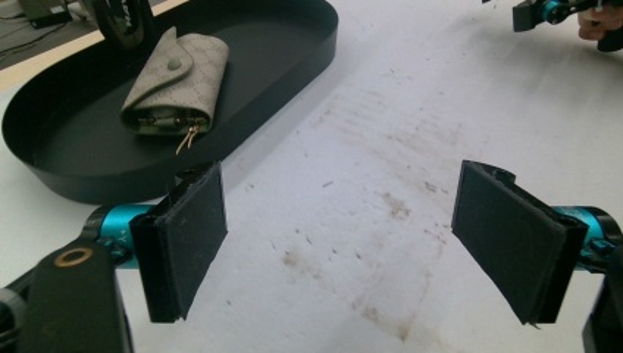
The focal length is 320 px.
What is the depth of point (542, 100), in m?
0.283
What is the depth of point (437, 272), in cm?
17.9
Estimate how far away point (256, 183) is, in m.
0.215
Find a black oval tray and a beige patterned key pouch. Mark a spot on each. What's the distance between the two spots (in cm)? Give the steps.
Black oval tray: pixel (105, 165), depth ~ 22.0 cm
Beige patterned key pouch: pixel (169, 103), depth ~ 22.2 cm
Offset across the image ~ 6.2 cm
Depth offset = 22.2 - 22.0 = 0.2 cm
Straight-line distance = sqrt(offset across the image**2 + depth offset**2) = sqrt(6.2**2 + 0.2**2) = 6.2 cm
